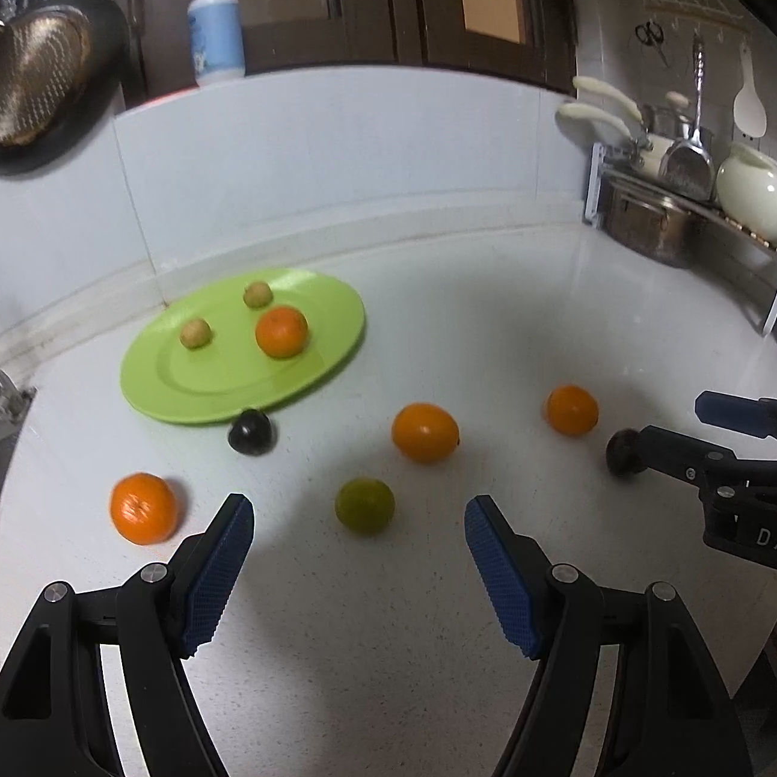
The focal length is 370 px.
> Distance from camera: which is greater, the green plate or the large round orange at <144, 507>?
green plate
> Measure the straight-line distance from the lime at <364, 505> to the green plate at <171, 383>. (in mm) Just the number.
192
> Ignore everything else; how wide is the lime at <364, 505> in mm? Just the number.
28
